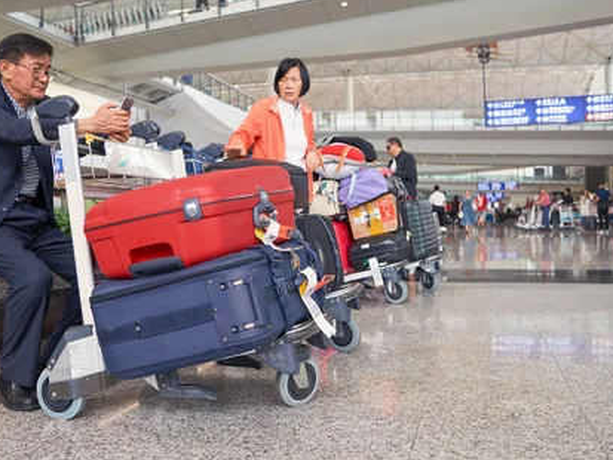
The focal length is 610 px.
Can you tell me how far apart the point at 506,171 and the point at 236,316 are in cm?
6785

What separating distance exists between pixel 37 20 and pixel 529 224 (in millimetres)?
24292

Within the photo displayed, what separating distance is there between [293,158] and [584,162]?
126 ft

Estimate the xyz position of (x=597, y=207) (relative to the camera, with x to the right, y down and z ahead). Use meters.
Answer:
(11.89, -0.95, 25.02)

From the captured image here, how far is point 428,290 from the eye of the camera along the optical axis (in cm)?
600

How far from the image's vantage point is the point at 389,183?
4.87 meters

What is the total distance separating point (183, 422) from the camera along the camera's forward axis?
2.21 meters

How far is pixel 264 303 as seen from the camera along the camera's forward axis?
2.06m

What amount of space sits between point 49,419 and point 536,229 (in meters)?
30.7

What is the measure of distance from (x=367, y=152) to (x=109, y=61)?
14786mm

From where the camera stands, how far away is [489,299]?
5.42m

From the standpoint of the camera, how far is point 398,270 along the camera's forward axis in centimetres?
508

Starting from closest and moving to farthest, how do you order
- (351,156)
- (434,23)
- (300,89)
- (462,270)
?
(300,89)
(351,156)
(462,270)
(434,23)

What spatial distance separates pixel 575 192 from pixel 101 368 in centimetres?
5948

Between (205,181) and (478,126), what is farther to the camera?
(478,126)

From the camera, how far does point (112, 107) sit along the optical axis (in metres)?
2.29

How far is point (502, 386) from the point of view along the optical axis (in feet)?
8.52

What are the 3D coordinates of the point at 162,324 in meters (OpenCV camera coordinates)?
(-0.49, 0.32, 2.08)

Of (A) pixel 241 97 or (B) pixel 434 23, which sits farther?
(A) pixel 241 97

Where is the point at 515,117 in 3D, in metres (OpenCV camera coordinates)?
(10.36, -5.56, 30.10)

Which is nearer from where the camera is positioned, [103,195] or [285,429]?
[285,429]

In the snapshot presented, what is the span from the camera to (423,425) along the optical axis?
2.11 m

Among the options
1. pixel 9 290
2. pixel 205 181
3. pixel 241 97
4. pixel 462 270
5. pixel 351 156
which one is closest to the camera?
pixel 205 181
